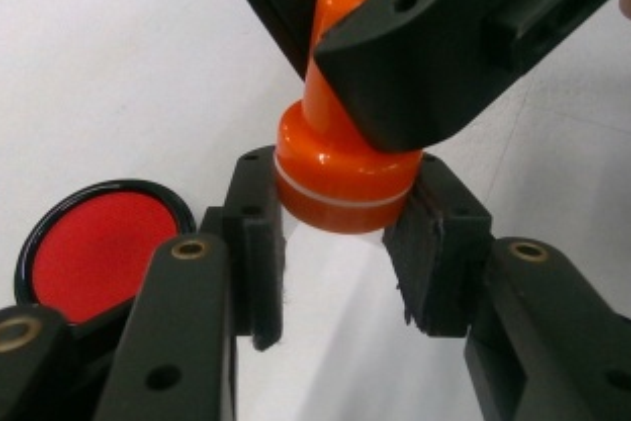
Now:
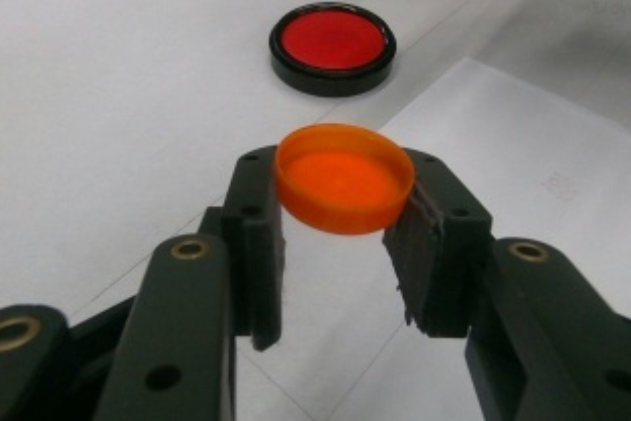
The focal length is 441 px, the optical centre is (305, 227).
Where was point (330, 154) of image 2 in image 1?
moved
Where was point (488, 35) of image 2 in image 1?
hidden
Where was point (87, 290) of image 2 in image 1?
out of view
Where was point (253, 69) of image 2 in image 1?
hidden
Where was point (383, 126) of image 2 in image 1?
hidden
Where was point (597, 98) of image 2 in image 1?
hidden
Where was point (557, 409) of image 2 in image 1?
on the gripper
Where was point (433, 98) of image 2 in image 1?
hidden
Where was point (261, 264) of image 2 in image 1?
on the gripper
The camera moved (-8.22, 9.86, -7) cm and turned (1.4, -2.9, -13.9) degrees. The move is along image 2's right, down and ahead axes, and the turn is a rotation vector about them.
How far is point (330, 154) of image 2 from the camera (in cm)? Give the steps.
Same point in image 1: it moved, so can't triangulate
Estimated depth ≈ 11.5 cm
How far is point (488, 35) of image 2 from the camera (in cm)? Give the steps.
Same point in image 1: hidden, so can't triangulate
Estimated depth ≈ 26.5 cm
